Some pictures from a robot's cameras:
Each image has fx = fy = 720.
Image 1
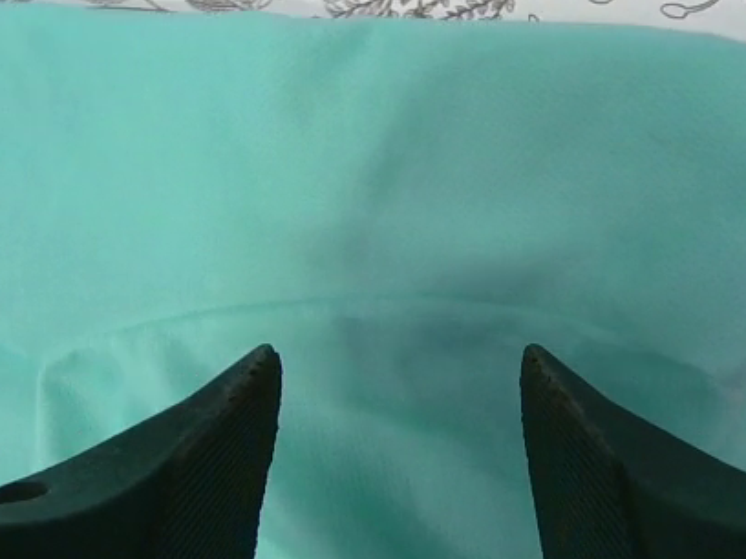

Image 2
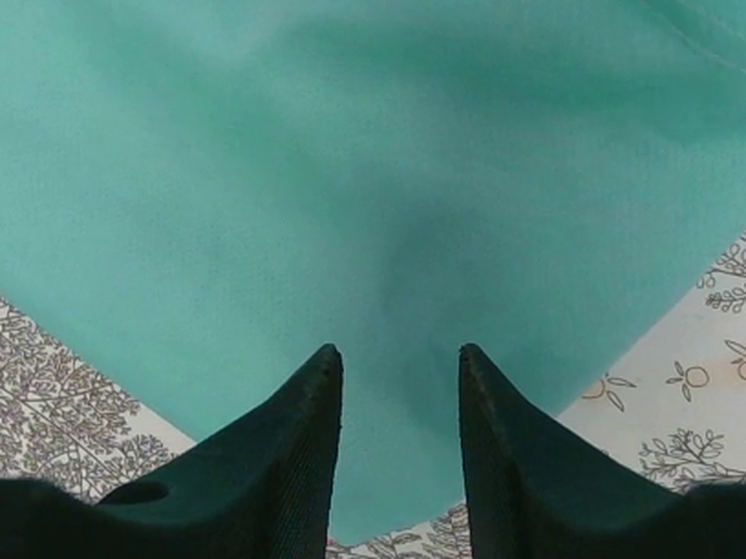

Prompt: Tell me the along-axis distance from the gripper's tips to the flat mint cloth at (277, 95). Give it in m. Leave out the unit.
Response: 0.064

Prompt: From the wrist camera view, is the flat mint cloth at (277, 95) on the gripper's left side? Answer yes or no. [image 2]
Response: yes

